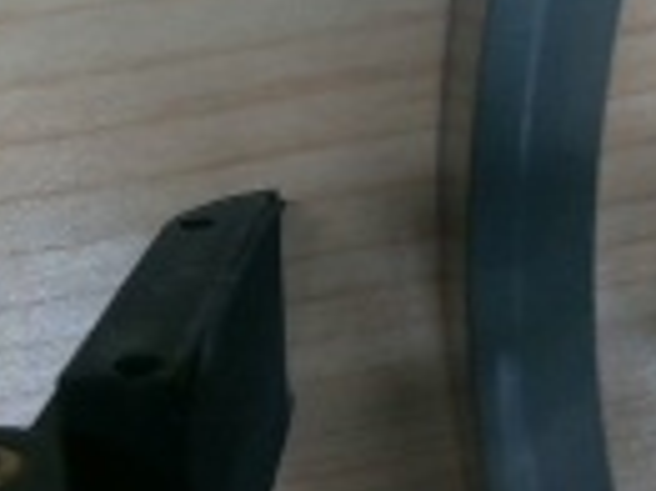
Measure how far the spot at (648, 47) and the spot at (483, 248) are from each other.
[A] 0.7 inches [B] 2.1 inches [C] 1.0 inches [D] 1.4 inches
D
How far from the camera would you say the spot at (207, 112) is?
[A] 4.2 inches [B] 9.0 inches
A
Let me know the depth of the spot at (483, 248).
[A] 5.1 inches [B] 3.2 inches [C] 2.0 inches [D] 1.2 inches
B
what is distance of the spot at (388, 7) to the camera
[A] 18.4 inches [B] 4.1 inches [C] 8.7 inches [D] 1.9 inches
B
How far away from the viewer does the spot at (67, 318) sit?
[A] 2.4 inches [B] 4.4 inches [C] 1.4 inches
B
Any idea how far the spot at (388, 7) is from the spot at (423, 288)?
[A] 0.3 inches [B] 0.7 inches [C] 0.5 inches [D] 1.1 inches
D
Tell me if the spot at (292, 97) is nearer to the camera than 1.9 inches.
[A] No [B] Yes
A
